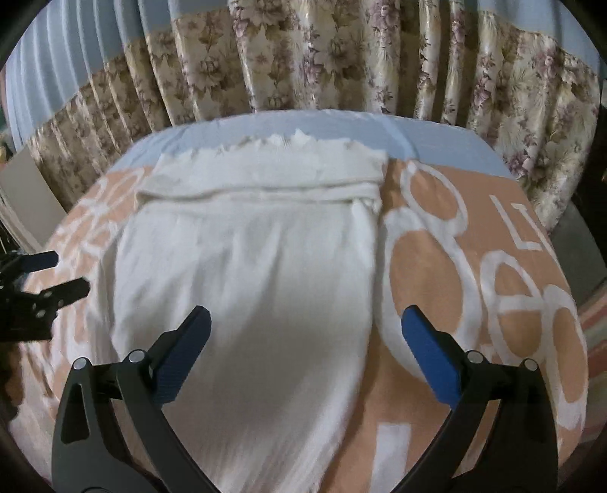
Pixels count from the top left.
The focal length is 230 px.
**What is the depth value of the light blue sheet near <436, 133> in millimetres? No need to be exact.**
427

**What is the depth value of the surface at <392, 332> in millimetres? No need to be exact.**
184

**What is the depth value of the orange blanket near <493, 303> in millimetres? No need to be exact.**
179

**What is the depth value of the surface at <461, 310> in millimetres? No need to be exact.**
183

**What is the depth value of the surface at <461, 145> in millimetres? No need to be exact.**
393

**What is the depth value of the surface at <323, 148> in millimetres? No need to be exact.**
379

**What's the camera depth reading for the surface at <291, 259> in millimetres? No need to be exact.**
238

